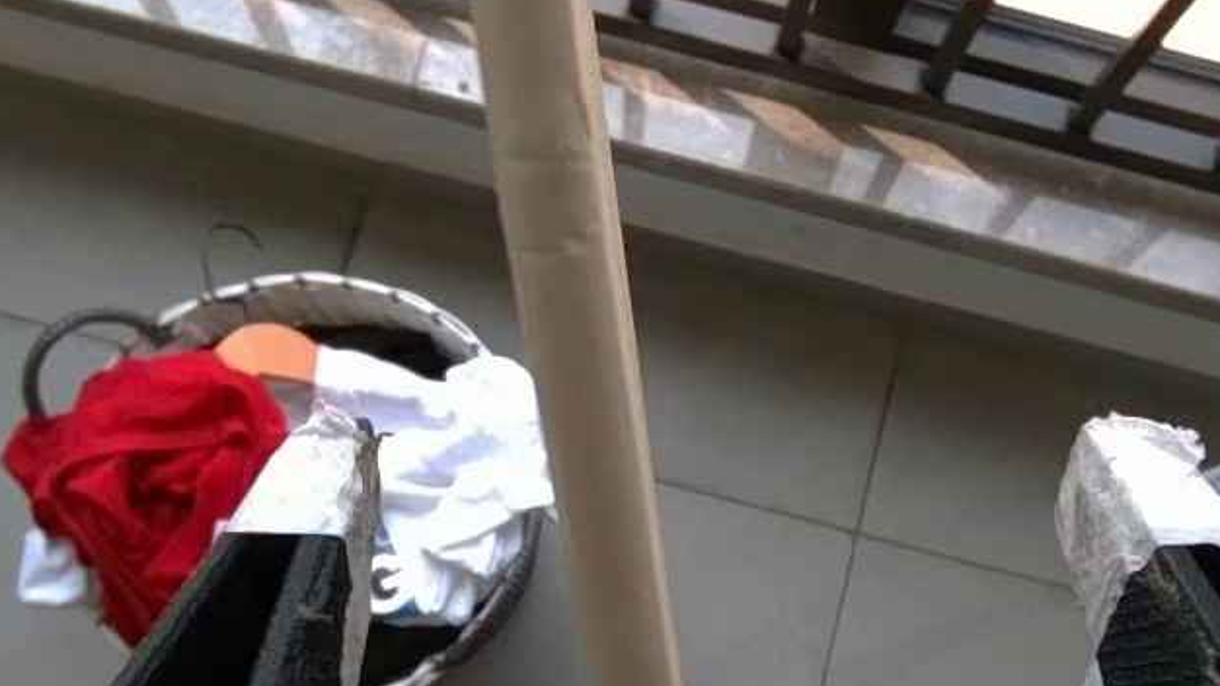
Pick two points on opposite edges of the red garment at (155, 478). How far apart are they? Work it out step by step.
Physical size ≈ 17.2 cm
Edges: (67, 541), (269, 398)
Size in the image = √((269 − 67)² + (541 − 398)²) = 247 px
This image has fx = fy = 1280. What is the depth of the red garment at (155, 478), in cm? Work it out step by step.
Depth = focal length × physical size / size in the image = 1280 × 17.2 / 247 = 89.1 cm
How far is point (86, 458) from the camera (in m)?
0.896
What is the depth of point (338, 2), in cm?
110.8
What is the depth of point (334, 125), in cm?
122.9
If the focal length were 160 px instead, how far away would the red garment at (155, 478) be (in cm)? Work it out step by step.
Depth = focal length × physical size / size in the image = 160 × 17.2 / 247 = 11.1 cm
